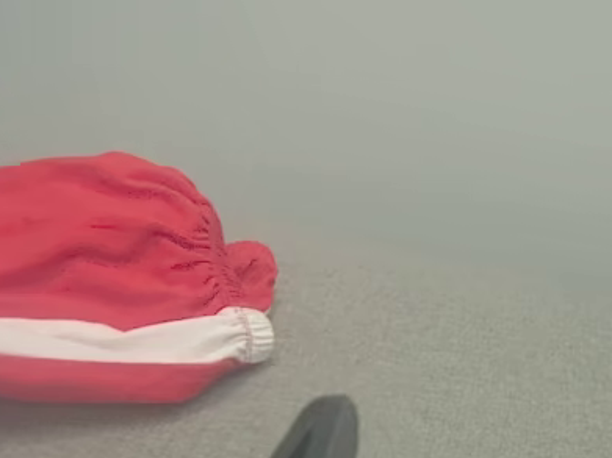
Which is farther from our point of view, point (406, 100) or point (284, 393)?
point (406, 100)

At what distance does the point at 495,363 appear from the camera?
1.138 ft

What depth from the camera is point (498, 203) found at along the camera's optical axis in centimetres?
75.3

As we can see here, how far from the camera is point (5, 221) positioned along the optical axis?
0.348 m

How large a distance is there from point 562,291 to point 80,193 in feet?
0.843

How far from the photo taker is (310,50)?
769mm

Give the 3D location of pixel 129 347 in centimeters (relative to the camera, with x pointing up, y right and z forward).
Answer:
(-4.4, -6.3, 30.2)

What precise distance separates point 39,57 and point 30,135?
8.2 centimetres

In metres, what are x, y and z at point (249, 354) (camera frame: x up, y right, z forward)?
(-0.050, -0.022, 0.320)

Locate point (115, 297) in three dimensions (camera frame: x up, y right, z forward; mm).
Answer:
(-28, -71, 322)

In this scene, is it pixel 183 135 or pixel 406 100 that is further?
pixel 183 135

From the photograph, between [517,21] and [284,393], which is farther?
[517,21]

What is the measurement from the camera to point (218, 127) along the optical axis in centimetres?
82.8

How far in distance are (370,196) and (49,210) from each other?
47.7cm

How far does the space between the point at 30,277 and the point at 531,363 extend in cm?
20.9

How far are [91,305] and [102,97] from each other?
0.573 m

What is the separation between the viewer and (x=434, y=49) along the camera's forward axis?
728 mm

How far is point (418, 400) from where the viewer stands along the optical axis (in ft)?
1.024

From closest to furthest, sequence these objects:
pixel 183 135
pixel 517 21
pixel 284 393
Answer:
pixel 284 393
pixel 517 21
pixel 183 135

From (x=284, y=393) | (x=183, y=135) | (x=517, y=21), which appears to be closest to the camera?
(x=284, y=393)

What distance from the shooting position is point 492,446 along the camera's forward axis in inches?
11.17

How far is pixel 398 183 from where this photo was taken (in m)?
0.781

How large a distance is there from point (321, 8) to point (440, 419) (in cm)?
52.9
